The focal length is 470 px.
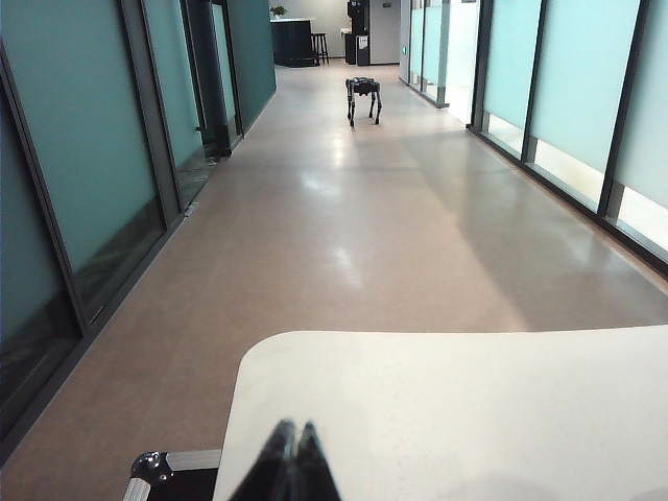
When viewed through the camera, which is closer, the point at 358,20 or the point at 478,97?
the point at 478,97

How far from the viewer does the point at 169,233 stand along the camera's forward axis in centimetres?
234.5

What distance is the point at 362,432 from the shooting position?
12.53 inches

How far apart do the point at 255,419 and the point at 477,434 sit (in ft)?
0.50

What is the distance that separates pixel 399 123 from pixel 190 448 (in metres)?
3.86

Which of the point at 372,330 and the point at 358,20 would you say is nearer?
the point at 372,330

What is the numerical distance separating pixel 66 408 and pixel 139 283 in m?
0.70

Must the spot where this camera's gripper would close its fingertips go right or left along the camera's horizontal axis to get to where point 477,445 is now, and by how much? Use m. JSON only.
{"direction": "right", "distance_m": 0.096}

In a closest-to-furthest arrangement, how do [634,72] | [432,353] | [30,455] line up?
1. [432,353]
2. [30,455]
3. [634,72]

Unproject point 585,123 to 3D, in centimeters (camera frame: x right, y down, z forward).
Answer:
(121.7, -64.4, 239.4)

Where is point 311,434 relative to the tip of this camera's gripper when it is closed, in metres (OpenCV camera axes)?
(-0.012, 0.085, 0.224)

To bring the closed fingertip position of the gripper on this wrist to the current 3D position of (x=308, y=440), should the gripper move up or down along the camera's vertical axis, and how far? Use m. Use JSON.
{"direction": "down", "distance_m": 0.087}

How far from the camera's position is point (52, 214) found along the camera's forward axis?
1369 mm

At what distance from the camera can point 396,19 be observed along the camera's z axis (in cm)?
686.6

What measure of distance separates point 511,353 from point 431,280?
5.104 feet

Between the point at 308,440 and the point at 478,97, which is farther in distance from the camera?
the point at 478,97

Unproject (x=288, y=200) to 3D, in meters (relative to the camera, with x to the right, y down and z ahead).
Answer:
(-0.319, -0.300, 2.782)

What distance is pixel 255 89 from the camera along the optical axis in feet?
15.16

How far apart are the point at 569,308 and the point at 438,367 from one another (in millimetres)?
1538

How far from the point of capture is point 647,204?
2063 mm

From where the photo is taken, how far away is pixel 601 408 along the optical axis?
333mm

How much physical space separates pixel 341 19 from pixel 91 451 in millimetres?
6962

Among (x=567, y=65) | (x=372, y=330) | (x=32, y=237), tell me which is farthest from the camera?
(x=567, y=65)

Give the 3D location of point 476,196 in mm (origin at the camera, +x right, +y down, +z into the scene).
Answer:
(779, -322, 2764)

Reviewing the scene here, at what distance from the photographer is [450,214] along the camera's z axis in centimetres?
253.6

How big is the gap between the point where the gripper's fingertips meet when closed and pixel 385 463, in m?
0.23

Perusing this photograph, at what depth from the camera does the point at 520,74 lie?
10.078ft
